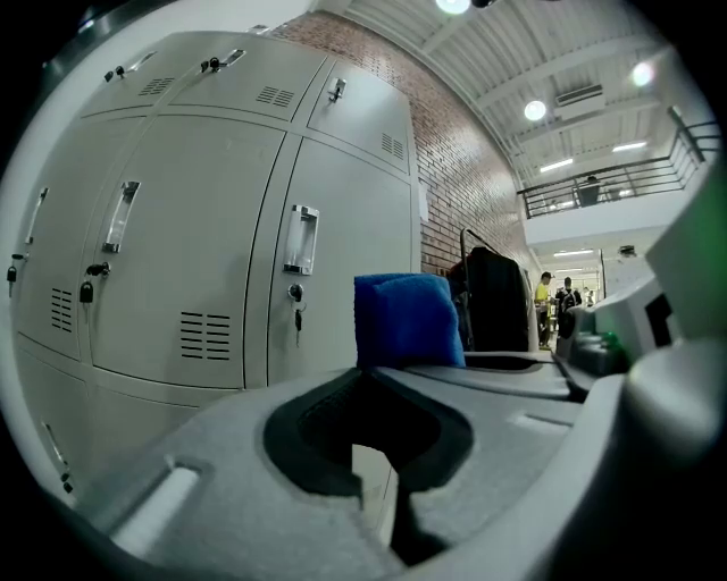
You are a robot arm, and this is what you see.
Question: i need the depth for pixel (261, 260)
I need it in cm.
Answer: About 21.3 cm.

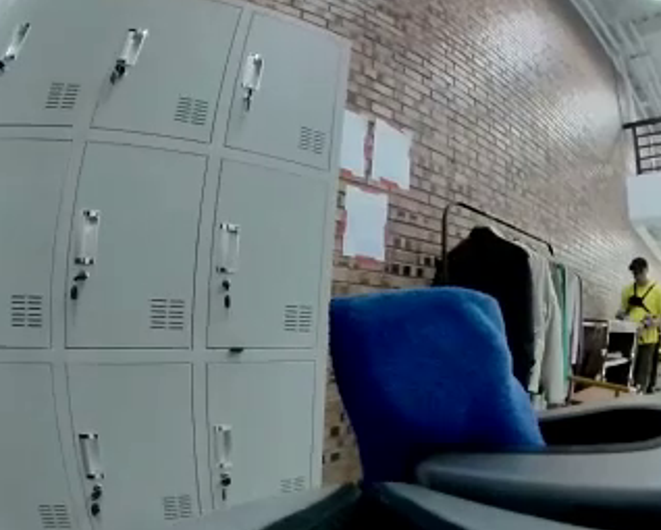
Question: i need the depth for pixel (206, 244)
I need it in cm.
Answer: About 67.6 cm.

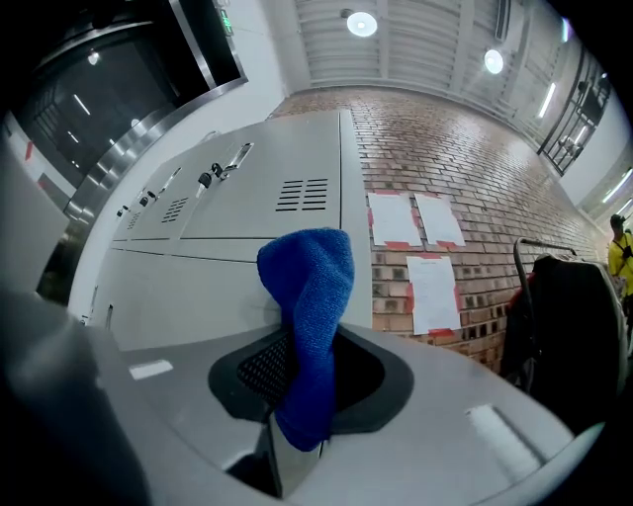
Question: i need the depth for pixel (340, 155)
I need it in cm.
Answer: About 22.7 cm.

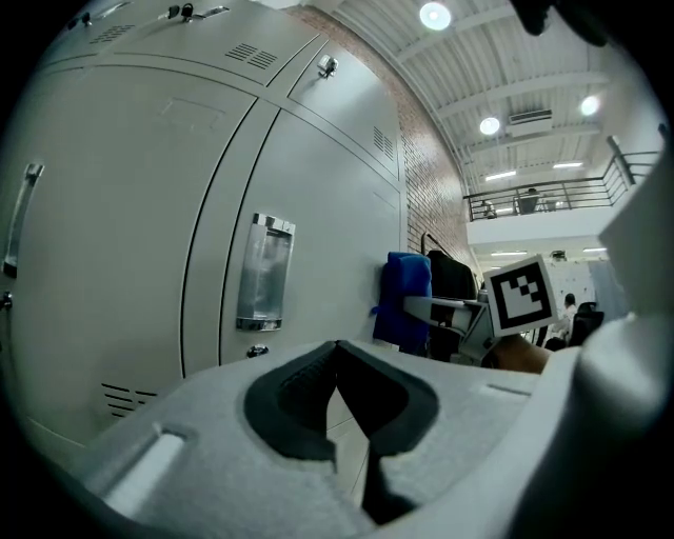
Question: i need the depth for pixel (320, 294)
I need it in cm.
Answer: About 17.6 cm.

